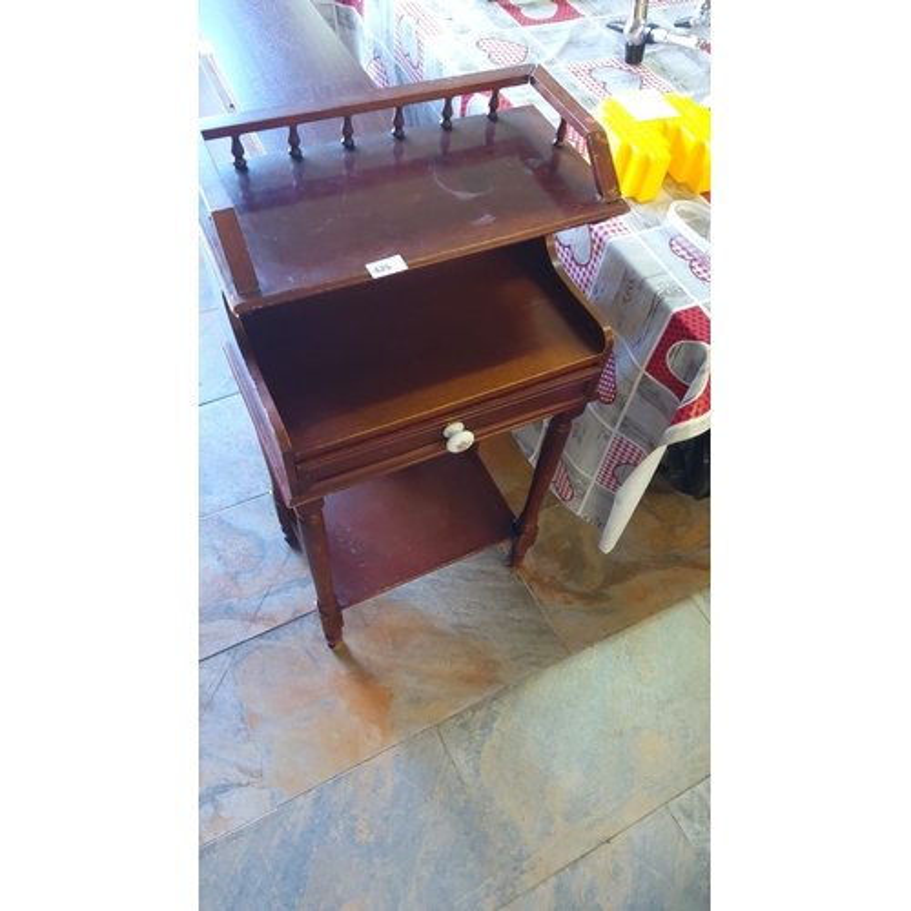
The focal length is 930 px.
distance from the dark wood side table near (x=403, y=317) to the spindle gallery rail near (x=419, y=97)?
25 cm

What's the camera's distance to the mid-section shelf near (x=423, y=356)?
109 cm

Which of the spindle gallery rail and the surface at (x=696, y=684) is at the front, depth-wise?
The spindle gallery rail

